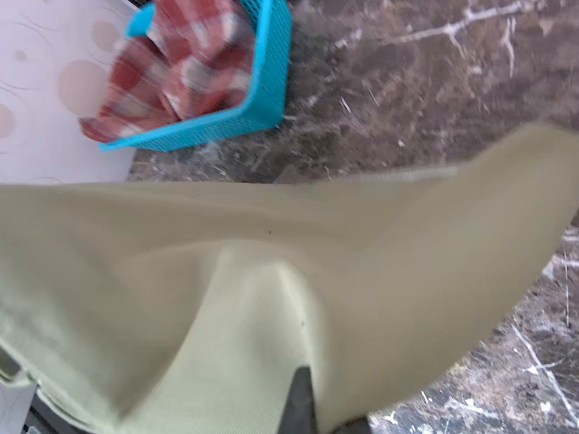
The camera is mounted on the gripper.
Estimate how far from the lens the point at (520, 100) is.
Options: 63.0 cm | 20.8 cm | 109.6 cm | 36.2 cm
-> 36.2 cm
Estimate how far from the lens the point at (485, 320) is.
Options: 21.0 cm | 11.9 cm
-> 11.9 cm
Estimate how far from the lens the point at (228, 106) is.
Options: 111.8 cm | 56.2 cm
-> 56.2 cm
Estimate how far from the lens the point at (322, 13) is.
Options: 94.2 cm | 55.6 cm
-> 55.6 cm
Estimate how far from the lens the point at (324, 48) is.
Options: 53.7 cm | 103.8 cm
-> 53.7 cm
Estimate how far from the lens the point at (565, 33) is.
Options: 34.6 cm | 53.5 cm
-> 34.6 cm
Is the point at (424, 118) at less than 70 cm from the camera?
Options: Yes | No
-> Yes
